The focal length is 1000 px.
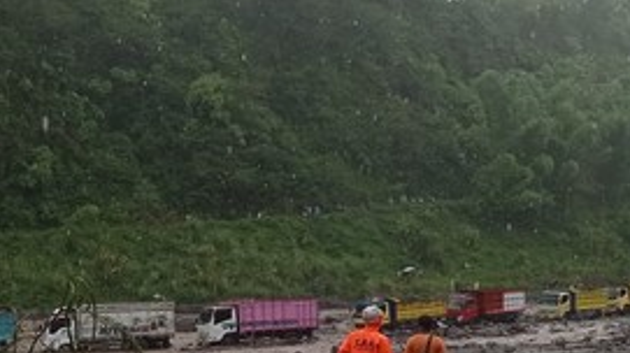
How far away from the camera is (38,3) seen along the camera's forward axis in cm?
6343

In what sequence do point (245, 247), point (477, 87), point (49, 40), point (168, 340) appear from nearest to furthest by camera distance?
1. point (168, 340)
2. point (245, 247)
3. point (49, 40)
4. point (477, 87)

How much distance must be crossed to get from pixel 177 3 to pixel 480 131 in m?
23.2

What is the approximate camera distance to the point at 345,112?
232 feet

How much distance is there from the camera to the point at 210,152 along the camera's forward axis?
60.3 m

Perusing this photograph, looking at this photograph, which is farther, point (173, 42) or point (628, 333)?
point (173, 42)

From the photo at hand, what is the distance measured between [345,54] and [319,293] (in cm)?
2825

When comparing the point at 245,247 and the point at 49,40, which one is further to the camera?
the point at 49,40

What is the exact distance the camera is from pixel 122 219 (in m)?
52.5

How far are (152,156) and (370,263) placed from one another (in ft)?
47.0

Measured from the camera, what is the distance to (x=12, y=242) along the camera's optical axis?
47.5m

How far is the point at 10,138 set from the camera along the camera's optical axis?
176ft

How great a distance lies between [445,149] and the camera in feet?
231

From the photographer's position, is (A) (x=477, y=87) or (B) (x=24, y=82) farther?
(A) (x=477, y=87)

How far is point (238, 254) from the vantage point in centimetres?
5153

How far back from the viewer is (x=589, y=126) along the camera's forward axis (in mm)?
69797

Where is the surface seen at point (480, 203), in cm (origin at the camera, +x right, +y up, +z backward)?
(1105, -179, -6592)

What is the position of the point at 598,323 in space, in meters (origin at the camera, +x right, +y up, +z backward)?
(12.92, -6.75, -44.19)

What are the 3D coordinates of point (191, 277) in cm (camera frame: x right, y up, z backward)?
(-576, -482, -4846)

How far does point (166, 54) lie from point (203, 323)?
32457 millimetres

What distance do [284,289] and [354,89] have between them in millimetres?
26130

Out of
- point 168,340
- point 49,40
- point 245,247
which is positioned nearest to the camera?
point 168,340

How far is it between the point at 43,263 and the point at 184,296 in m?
6.32
